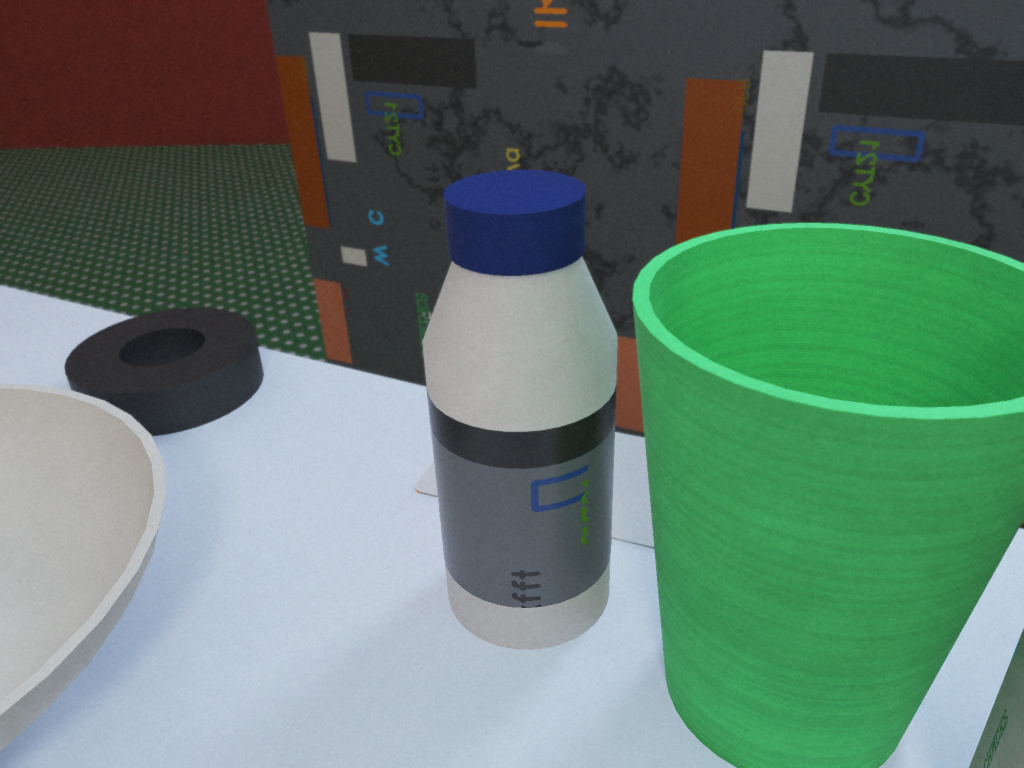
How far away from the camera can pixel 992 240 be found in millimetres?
515

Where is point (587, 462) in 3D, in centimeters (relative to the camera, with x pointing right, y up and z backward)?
(1.7, -1.8, -19.0)

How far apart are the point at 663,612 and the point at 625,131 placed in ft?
1.529

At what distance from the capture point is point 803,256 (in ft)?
0.604

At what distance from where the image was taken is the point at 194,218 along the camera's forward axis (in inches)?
107.35

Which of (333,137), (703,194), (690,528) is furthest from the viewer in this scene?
(333,137)

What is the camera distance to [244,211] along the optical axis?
2770mm

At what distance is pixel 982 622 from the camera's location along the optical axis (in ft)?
0.709

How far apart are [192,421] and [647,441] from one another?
205 millimetres

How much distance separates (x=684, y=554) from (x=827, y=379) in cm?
6.3

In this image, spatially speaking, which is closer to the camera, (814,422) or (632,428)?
(814,422)

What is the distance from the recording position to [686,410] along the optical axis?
0.457ft

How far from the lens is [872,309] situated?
0.184 metres

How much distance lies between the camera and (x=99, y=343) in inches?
13.01

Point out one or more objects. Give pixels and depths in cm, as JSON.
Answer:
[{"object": "cup", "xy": [819, 495], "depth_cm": 12.9}]

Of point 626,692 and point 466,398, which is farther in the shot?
point 626,692

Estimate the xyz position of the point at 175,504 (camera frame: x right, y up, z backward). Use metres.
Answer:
(-0.110, -0.039, -0.271)

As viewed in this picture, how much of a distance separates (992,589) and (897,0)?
0.385 metres
